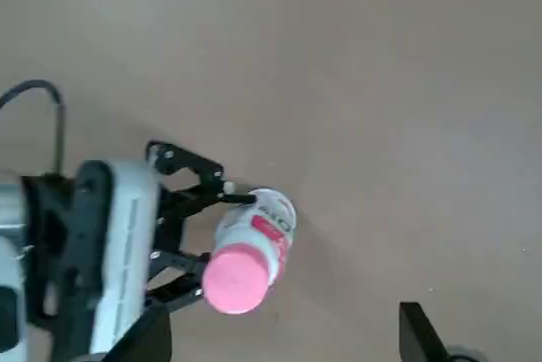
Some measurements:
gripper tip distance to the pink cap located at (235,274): 79 millimeters
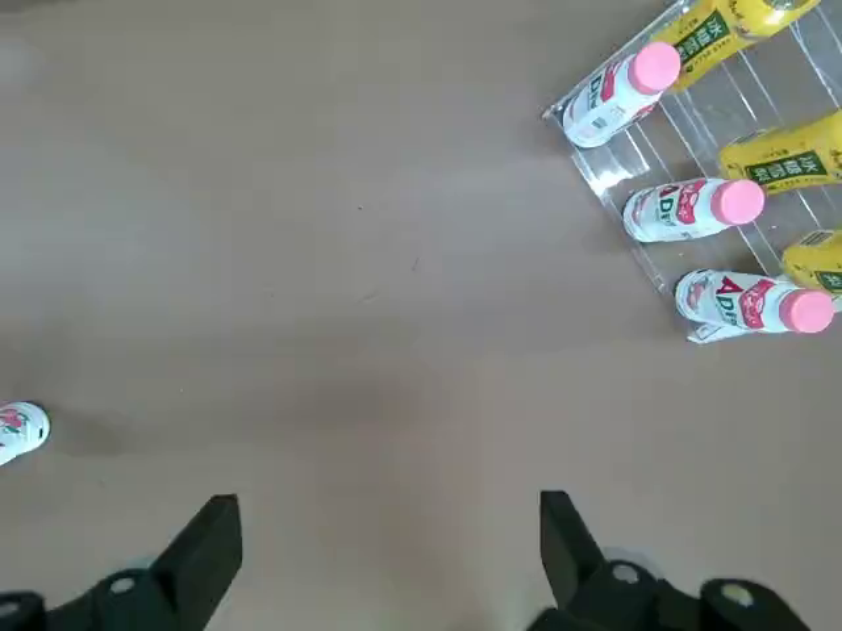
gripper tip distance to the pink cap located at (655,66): 435 millimeters
